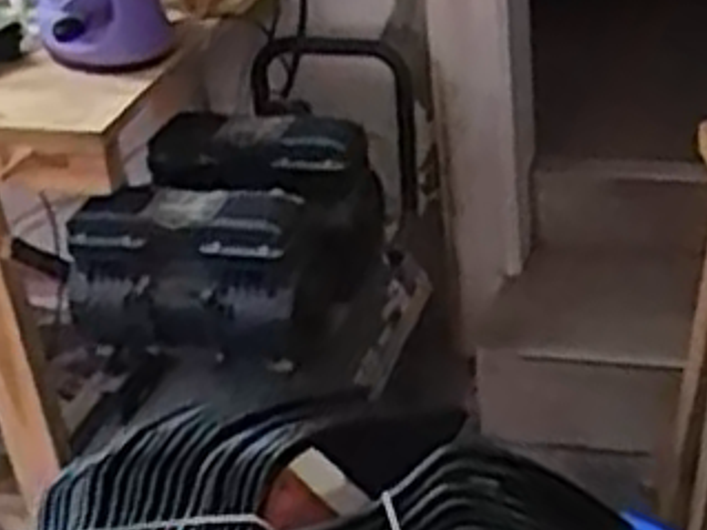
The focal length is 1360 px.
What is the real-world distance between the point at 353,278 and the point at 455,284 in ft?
1.852

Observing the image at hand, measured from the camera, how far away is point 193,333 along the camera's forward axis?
63.02 inches

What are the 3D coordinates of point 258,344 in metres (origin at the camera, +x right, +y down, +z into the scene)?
(-0.110, 0.092, 1.578)

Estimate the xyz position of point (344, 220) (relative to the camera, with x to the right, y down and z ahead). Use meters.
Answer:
(-0.011, -0.055, 1.693)

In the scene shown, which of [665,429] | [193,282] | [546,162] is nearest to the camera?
[193,282]

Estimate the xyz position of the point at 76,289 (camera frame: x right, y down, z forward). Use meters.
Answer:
(-0.340, 0.030, 1.680)

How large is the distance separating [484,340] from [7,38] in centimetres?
85.6

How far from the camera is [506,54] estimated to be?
225.9cm

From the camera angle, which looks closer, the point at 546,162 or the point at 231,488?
the point at 231,488

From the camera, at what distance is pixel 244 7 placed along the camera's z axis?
2.016 metres

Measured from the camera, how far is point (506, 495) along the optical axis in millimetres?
826

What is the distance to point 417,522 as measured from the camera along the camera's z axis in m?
0.825

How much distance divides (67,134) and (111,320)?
23.3 cm

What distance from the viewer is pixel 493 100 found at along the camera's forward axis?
228.2 centimetres

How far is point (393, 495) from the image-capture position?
2.744 feet

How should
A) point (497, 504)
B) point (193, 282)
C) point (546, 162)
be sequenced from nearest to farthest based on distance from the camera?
point (497, 504), point (193, 282), point (546, 162)

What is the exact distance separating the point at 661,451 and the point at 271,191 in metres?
0.728

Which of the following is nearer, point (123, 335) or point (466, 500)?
point (466, 500)

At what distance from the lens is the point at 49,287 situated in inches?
92.65

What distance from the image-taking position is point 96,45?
1711 millimetres

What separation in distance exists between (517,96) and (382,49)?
30.2 cm

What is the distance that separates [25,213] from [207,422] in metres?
1.277
